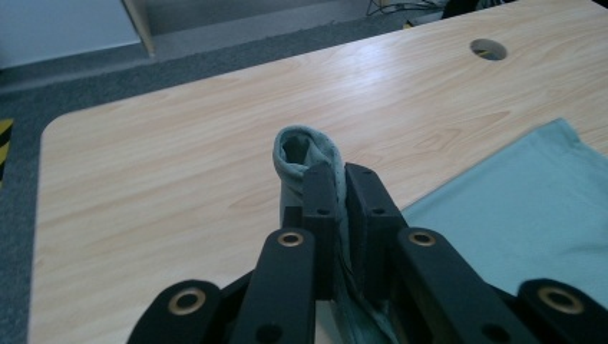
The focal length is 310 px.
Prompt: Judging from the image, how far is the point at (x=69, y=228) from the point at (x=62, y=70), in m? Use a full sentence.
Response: The point at (x=69, y=228) and the point at (x=62, y=70) sit about 1.283 m from each other.

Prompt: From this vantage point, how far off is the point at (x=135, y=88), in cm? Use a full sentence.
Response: The range from the camera to the point at (x=135, y=88) is 120.6 cm.

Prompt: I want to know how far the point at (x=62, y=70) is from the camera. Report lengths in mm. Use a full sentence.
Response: The camera sees the point at (x=62, y=70) at a depth of 1211 mm.

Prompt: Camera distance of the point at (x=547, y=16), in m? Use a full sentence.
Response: Along the camera's viewing axis, the point at (x=547, y=16) is 0.470 m out.

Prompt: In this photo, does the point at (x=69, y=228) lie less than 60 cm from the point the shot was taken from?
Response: yep

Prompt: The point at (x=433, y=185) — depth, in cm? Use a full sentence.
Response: Measured from the camera, the point at (x=433, y=185) is 29.4 cm away.

